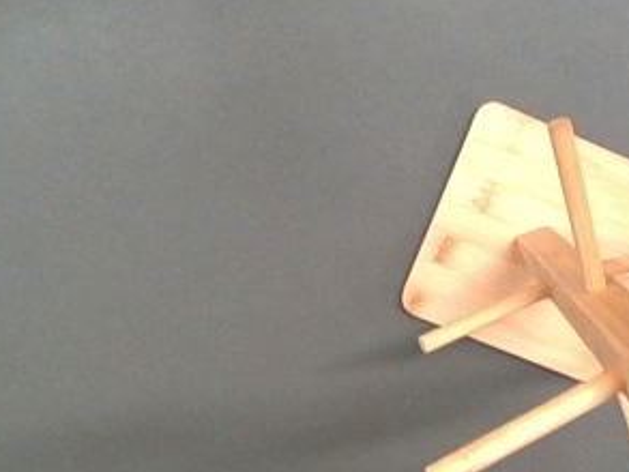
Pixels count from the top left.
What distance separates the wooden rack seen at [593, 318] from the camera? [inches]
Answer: 13.4 inches
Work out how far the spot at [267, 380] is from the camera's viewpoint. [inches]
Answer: 24.9 inches
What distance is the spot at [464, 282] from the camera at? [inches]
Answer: 23.6 inches
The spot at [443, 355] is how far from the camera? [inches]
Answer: 24.2 inches
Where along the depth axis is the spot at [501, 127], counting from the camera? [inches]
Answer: 22.9 inches
